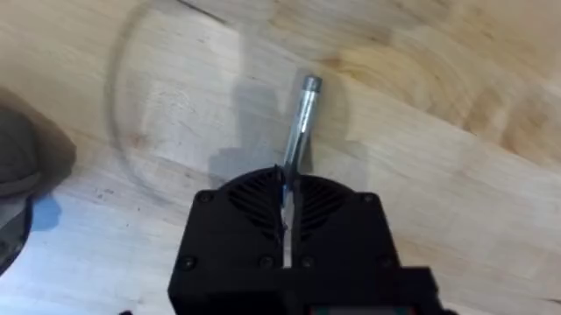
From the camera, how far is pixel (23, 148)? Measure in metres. 0.173 m
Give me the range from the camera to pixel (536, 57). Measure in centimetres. 21.0 cm
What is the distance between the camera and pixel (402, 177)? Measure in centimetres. 23.1 cm
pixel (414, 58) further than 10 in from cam No
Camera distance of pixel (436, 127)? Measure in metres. 0.220 m
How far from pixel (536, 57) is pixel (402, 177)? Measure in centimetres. 11.6 cm
